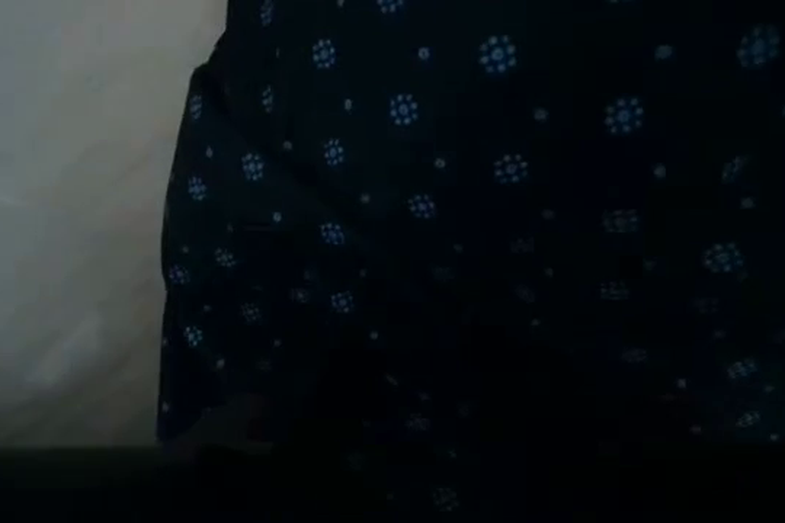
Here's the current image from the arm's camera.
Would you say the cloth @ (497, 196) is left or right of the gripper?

Right.

